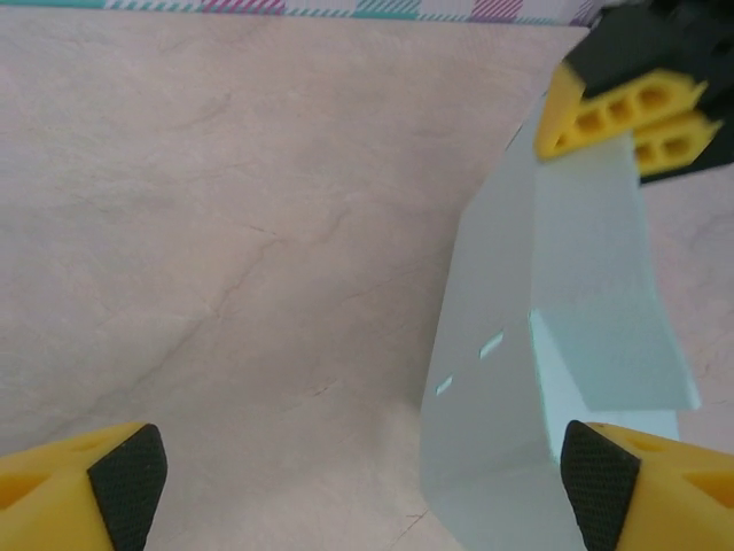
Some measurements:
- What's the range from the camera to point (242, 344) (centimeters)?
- approximately 24.9 cm
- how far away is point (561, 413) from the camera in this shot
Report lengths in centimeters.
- approximately 14.0 cm
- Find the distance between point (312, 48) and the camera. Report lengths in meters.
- approximately 0.432 m
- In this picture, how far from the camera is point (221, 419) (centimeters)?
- approximately 22.4 cm
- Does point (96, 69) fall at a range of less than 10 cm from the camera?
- nope
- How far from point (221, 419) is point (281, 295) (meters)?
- approximately 0.080 m
